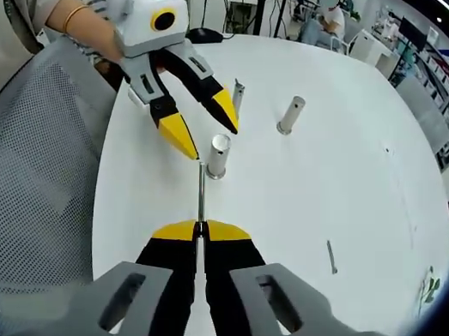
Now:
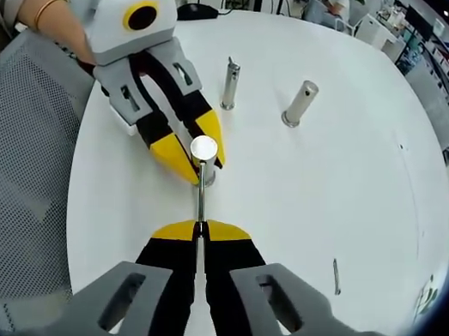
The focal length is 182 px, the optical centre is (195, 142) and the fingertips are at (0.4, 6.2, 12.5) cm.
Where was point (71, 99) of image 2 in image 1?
[95, 105]
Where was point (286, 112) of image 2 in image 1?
[280, 123]
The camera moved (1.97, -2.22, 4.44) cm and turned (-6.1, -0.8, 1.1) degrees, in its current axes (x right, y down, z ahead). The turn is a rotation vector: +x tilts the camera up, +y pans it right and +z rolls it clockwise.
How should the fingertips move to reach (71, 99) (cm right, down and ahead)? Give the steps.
In image 1: (95, 105)
Lens distortion: too large to triangulate
Depth by eye ≈ 22.4 cm
Right of the camera ≈ -18.8 cm
Down from the camera ≈ -6.6 cm
Offset = (right, down, depth) − fingertips = (-18.8, -6.6, 22.4) − (0.4, 6.2, 12.5) = (-19.2, -12.8, 9.9) cm
Between the fingers? no
